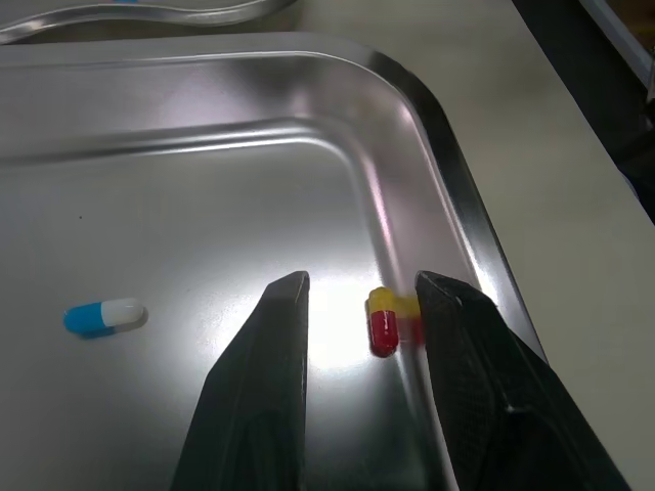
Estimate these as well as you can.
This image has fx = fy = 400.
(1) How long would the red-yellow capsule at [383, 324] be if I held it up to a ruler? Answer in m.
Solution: It comes to about 0.020 m.
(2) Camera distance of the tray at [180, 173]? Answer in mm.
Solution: Around 139 mm.
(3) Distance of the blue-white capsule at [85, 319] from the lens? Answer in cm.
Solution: Estimated at 10.6 cm.
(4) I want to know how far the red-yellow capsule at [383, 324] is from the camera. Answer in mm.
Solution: Depth: 114 mm.
